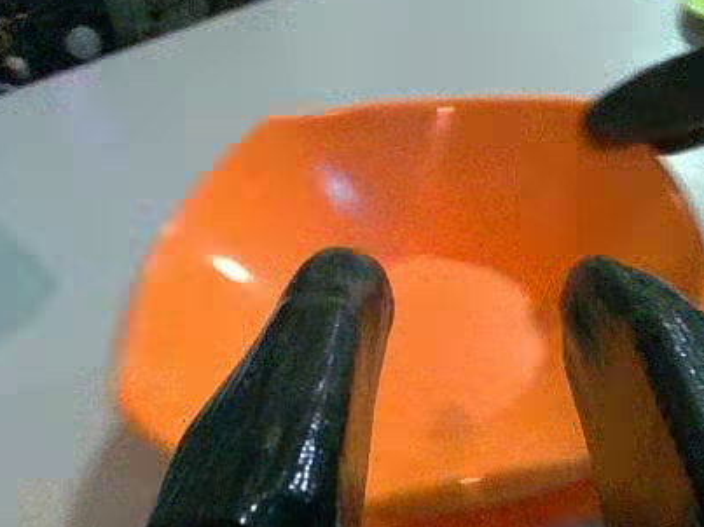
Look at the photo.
> Looking at this photo, what's the depth of the point at 259,180?
1. 6.7 inches 2. 12.7 inches
2
> Looking at this photo, what's the depth of the point at 231,492?
1. 2.4 inches 2. 1.3 inches 3. 8.4 inches 4. 4.5 inches
1
> Looking at this photo, what's the depth of the point at 257,377?
1. 2.8 inches 2. 0.8 inches 3. 1.5 inches
1
> Looking at this photo, what's the depth of the point at 659,133?
1. 20.9 inches 2. 9.6 inches
2
> Looking at this photo, what's the depth of the point at 460,302?
1. 37.1 inches 2. 5.9 inches 3. 10.9 inches 4. 20.1 inches
3
